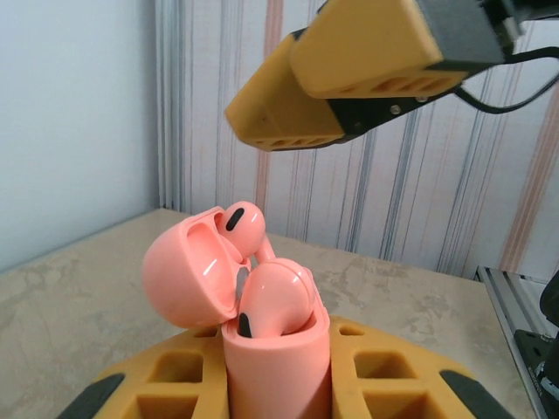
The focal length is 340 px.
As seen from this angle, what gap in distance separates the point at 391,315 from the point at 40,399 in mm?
430

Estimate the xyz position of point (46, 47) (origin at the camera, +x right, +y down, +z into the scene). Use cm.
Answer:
(-40.2, -28.0, 59.0)

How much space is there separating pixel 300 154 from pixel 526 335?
0.497m

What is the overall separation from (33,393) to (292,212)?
0.560m

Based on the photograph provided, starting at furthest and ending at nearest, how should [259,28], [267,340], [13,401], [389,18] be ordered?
[259,28] → [13,401] → [389,18] → [267,340]

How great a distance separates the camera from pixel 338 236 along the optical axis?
759 mm

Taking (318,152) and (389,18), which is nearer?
(389,18)

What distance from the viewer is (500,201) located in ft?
2.057

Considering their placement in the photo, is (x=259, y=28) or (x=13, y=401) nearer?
(x=13, y=401)

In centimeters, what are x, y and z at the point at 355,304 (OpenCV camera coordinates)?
(11.9, 14.6, 51.3)

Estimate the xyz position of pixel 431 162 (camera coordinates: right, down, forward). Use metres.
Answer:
(0.300, -0.086, 0.653)

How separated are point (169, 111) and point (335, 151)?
410mm

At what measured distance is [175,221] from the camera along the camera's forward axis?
0.764 m

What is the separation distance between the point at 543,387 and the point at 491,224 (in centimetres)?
33.7

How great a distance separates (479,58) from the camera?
0.338 ft

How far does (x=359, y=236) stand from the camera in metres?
0.742

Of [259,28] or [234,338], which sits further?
[259,28]

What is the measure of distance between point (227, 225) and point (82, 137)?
727mm

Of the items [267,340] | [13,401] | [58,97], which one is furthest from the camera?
[58,97]

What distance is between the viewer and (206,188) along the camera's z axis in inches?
33.55

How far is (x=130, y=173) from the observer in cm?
84.0

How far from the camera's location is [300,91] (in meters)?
0.167

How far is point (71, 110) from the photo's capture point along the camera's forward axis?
0.658 metres
